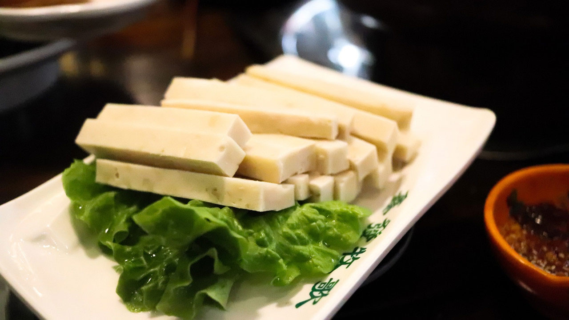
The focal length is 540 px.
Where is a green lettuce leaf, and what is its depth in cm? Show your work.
Location: (203, 242)
Endpoints: (81, 236), (351, 247)
Apparent size = √((351 - 81)² + (247 - 236)²) = 270 px
Actual size ≈ 10.6 cm
Distance = focal length × actual size / apparent size = 540 × 10.6 / 270 = 21.2 cm
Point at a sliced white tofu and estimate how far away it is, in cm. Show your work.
Location: (196, 186)
Endpoints: (97, 171), (294, 200)
Apparent size = √((294 - 97)² + (200 - 171)²) = 199 px
Actual size ≈ 8.1 cm
Distance = focal length × actual size / apparent size = 540 × 8.1 / 199 = 22.0 cm
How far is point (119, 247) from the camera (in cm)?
21.9
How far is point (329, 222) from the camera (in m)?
0.224
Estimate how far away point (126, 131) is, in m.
0.233
